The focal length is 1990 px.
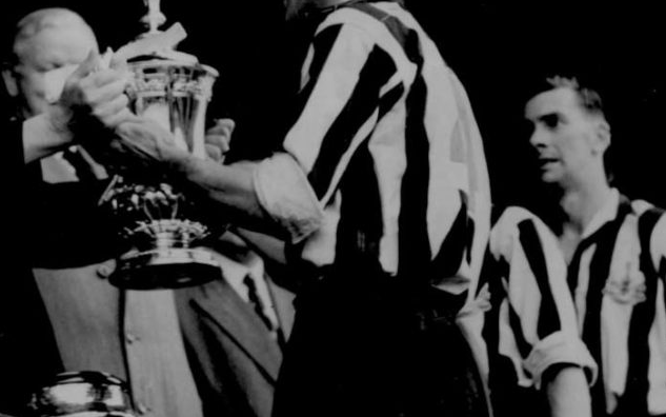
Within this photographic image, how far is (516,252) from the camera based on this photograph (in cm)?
788

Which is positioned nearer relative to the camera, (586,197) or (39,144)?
(39,144)

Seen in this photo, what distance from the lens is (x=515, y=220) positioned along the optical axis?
7.88m

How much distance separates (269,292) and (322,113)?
0.67 m

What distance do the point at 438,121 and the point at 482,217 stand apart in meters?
0.45

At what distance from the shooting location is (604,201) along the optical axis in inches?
325

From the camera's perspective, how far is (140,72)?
262 inches

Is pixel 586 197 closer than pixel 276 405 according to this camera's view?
No

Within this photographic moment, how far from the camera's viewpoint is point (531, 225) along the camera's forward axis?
796 cm

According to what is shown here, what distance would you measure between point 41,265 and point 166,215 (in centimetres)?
46

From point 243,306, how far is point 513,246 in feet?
4.68

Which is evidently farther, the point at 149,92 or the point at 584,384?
the point at 584,384

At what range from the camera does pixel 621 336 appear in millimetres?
8060

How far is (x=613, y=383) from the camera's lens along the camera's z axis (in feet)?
26.3

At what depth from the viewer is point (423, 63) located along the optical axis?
7.48 metres

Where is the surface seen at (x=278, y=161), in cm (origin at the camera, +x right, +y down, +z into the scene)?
(-19, -16, 696)

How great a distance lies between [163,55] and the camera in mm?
6719

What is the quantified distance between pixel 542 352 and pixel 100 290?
208 centimetres

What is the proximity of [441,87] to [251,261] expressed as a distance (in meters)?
1.11

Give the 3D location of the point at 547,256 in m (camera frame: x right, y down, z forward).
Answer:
(0.86, 0.19, 8.01)

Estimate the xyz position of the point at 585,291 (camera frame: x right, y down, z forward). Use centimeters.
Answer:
(102, 33, 809)
